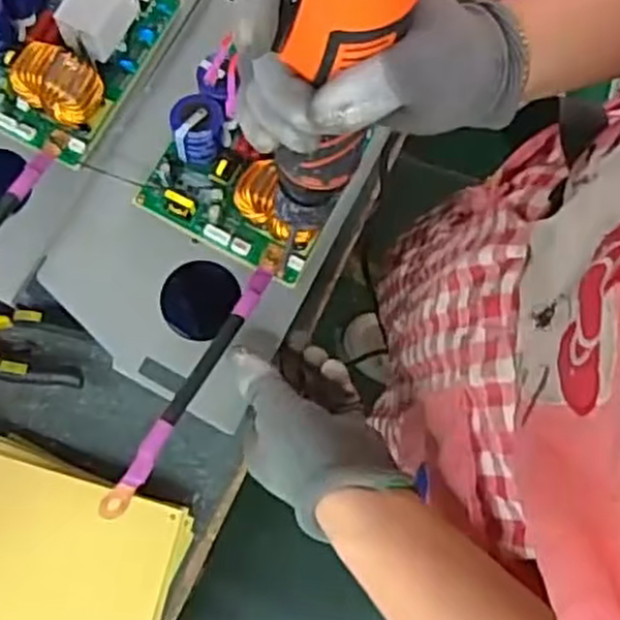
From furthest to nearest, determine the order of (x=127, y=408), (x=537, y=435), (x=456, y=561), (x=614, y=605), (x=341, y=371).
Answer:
(x=127, y=408) → (x=341, y=371) → (x=456, y=561) → (x=537, y=435) → (x=614, y=605)

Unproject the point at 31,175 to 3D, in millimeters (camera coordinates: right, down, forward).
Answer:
(-183, -88, 494)

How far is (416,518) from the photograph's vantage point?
41.8 centimetres

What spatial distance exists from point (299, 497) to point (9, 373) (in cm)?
25.6

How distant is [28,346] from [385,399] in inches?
10.97

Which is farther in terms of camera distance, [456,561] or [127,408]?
[127,408]

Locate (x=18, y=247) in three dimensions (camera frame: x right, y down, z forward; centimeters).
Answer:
(-19.6, -4.2, 51.0)

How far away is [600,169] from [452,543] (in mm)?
193

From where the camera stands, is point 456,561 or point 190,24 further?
point 190,24

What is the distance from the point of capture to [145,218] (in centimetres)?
51.8

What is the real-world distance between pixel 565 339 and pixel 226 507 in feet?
1.109

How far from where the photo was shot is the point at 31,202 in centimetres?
51.2

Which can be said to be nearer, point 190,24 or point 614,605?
point 614,605

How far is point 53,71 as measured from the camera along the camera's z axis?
1.551 feet

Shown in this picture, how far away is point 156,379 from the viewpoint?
511 millimetres

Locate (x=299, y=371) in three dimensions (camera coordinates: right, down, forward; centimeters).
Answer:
(-0.8, 3.8, 51.6)

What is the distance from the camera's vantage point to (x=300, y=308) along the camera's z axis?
1.716 ft

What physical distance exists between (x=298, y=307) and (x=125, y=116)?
17.9 cm

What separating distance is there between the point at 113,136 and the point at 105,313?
0.122m

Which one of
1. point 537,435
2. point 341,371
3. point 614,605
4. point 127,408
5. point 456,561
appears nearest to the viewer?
point 614,605

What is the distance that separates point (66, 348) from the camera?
59.2 cm

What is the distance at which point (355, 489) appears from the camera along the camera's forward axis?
42.5cm

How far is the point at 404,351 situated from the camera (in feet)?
1.774
